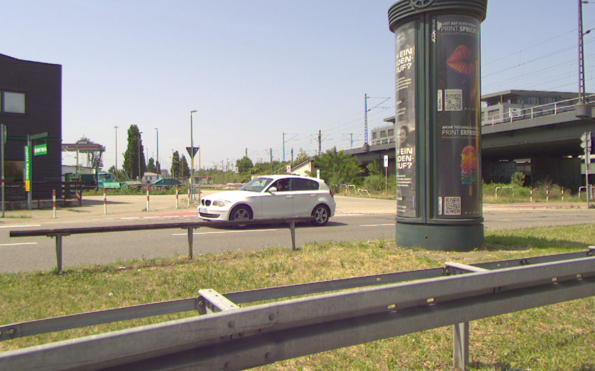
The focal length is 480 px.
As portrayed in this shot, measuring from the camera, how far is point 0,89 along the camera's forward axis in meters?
22.8

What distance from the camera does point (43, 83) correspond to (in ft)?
79.5

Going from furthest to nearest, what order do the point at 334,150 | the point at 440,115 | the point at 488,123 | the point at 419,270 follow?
1. the point at 334,150
2. the point at 488,123
3. the point at 440,115
4. the point at 419,270

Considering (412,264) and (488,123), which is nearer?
(412,264)

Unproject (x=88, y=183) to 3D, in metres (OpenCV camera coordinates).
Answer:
(-24.06, -0.18, 53.17)

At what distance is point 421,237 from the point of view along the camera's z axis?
884 centimetres

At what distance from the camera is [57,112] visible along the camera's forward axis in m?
24.7

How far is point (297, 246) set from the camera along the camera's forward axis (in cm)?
858

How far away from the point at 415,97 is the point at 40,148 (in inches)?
673

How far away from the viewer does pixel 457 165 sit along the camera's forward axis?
8.80 meters

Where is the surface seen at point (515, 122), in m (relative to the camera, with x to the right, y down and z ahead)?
(19.71, -5.57, 47.00)

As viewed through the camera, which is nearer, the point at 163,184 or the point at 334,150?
the point at 163,184

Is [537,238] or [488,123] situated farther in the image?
[488,123]

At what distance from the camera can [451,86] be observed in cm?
875

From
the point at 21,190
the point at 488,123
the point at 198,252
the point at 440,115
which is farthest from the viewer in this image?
the point at 488,123

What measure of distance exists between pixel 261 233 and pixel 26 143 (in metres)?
15.2

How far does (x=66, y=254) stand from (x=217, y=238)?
10.4 ft

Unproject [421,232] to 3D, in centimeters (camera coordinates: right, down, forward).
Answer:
(214, 79, 881)

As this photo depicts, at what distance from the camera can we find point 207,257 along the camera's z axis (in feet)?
24.3

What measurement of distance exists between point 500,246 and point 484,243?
43 centimetres

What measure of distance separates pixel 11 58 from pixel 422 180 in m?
22.9

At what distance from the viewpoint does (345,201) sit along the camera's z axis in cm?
1491

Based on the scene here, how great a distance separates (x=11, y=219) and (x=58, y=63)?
15.2 metres
